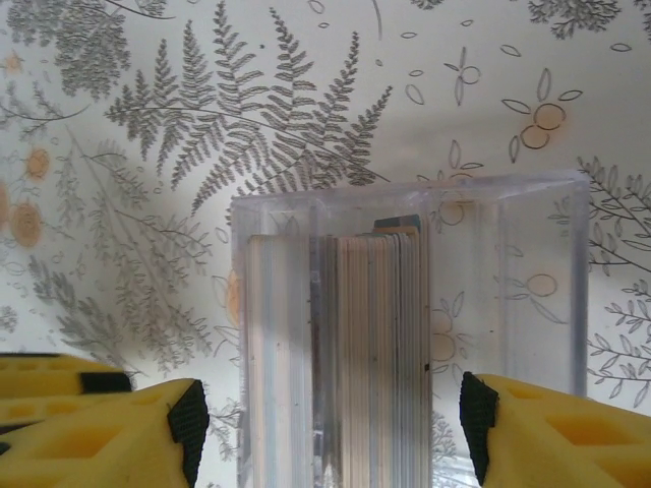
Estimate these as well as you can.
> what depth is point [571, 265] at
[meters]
It's roughly 0.136 meters from the lens.
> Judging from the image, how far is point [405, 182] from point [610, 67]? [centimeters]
Roughly 7.7 centimeters.
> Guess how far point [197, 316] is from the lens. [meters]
Maybe 0.198 meters.
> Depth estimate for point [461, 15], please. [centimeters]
The depth is 14.7 centimeters.
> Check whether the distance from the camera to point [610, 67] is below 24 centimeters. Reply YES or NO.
YES
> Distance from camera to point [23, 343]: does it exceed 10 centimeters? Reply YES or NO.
YES
